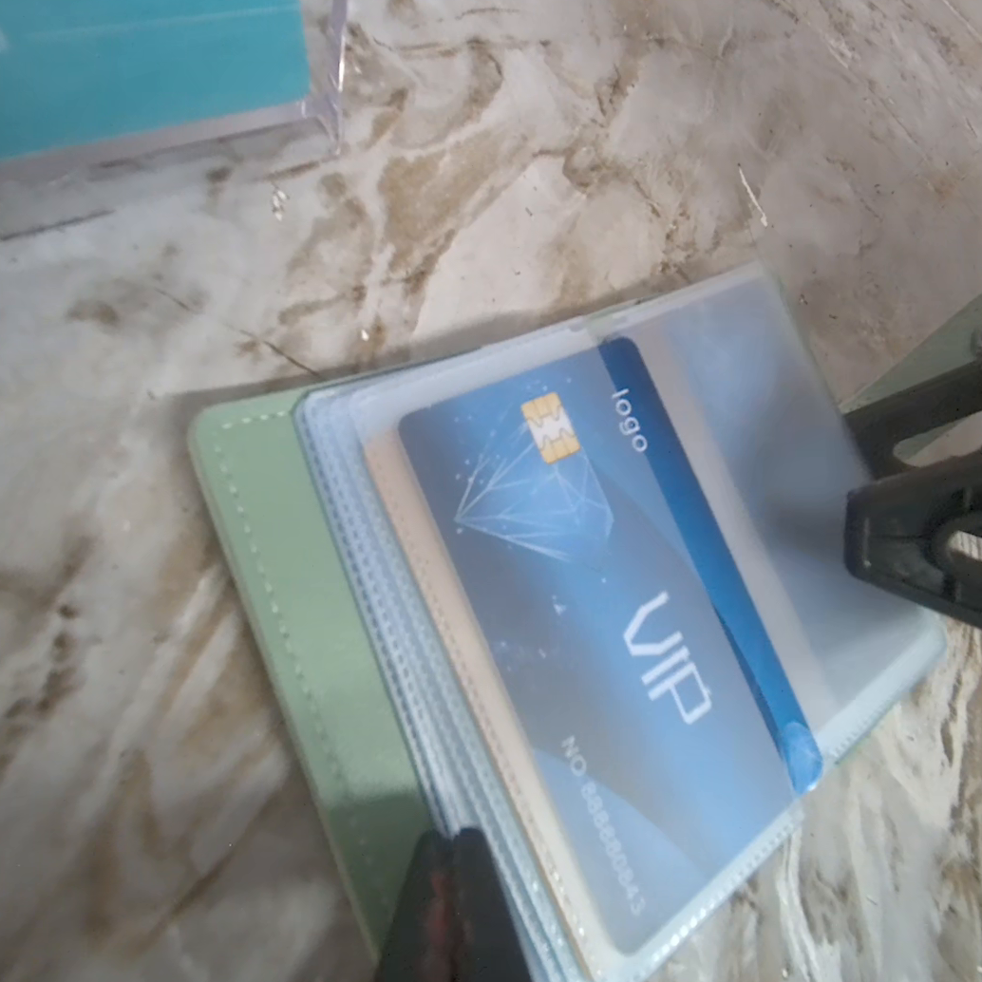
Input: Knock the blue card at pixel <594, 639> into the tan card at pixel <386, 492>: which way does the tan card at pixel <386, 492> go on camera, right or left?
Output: left
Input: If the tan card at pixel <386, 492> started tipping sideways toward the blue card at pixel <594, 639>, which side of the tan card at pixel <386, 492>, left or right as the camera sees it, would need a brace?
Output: right
